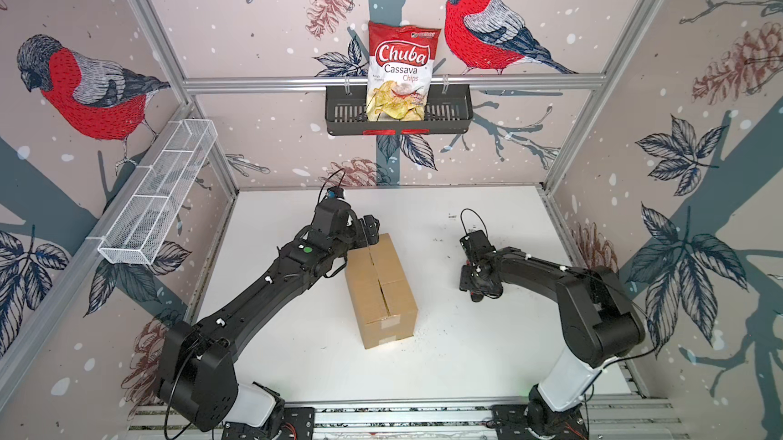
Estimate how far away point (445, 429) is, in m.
0.75
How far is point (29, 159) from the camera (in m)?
0.55
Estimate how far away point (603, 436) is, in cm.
73.0
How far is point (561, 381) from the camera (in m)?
0.60
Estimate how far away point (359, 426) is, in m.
0.76
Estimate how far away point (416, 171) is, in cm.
125.1
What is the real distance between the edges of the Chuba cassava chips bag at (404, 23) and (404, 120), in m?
0.23
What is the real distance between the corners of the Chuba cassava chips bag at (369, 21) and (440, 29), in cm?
18.5
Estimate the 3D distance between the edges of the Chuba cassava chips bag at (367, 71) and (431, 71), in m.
0.17
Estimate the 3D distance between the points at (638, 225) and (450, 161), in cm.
58.2
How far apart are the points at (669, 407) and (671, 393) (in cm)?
3.5
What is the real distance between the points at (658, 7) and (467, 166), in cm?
63.0
